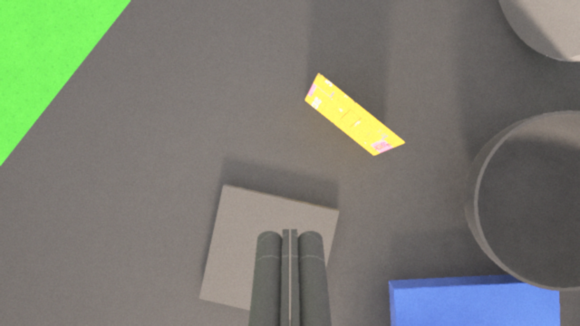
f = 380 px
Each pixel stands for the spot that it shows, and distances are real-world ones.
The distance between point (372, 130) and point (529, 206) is 12.0 centimeters.
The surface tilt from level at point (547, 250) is 47 degrees.
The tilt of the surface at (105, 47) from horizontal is 0 degrees.
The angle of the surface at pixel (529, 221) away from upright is 90 degrees.
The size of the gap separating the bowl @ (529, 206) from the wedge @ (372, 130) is 4.4 centimeters.
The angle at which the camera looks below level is 87 degrees.
